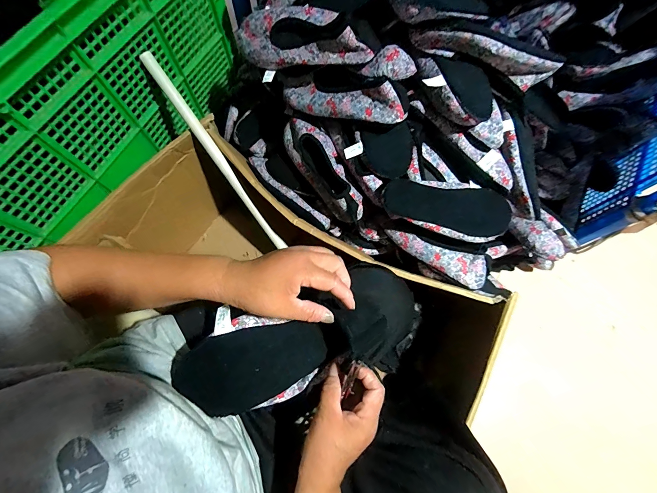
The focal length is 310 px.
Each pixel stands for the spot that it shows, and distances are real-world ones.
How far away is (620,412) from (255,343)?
4.226ft

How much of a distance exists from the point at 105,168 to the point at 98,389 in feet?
1.746

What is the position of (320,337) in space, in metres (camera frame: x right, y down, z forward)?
(-0.010, 0.117, 0.402)

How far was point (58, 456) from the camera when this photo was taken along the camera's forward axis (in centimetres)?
20.0

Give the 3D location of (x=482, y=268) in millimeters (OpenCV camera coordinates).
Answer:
(294, 43, 598)

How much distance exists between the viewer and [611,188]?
2.608 ft

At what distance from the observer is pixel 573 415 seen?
1.099 metres

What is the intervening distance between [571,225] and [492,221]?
0.404 meters

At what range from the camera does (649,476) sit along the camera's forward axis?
86.0cm

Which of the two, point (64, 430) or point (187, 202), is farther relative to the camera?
point (187, 202)

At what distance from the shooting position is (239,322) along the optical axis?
0.377 metres

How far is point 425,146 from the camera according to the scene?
23.44 inches

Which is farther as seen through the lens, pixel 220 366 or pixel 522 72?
pixel 522 72

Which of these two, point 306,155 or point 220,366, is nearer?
point 220,366

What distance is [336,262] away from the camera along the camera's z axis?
0.354 metres

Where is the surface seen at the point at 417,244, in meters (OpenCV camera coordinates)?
(0.173, -0.003, 0.608)

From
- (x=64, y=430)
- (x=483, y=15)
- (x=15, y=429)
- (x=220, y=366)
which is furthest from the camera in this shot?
(x=483, y=15)

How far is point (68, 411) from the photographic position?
0.726 feet

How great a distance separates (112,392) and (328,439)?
0.209 metres

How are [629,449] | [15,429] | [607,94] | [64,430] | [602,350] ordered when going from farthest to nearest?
[602,350]
[629,449]
[607,94]
[64,430]
[15,429]

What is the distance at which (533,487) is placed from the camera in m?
1.021

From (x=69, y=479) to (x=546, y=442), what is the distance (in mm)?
1396

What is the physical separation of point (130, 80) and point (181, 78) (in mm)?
131
